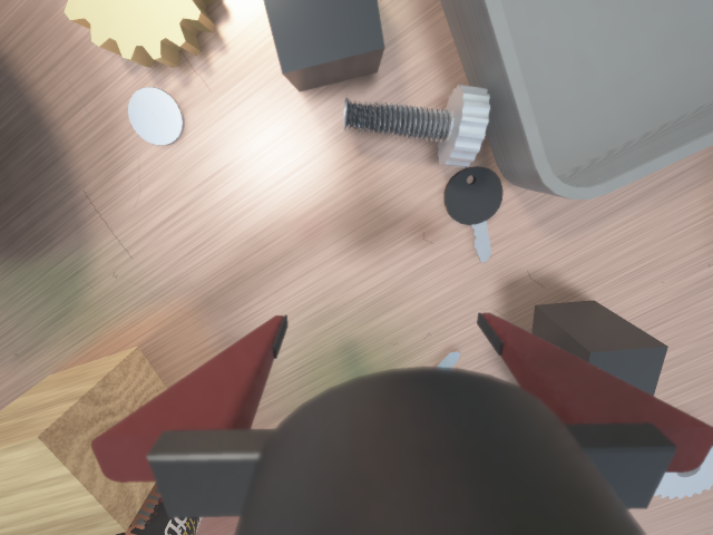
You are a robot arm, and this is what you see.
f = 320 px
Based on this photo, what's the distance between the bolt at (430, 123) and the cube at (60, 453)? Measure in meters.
Close to 0.193 meters.
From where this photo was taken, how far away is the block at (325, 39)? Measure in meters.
Approximately 0.097 meters.
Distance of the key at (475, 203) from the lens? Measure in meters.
I'd say 0.144 meters.
